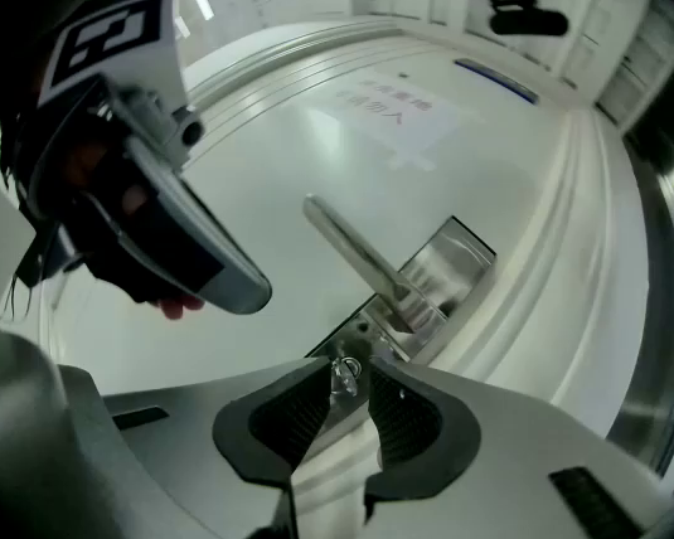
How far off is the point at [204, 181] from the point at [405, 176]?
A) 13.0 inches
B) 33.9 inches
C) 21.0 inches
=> A) 13.0 inches
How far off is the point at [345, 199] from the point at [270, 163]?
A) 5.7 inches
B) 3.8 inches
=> A) 5.7 inches
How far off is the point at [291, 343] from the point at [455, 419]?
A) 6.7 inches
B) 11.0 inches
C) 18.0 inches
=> A) 6.7 inches
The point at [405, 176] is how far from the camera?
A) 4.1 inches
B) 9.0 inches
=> B) 9.0 inches
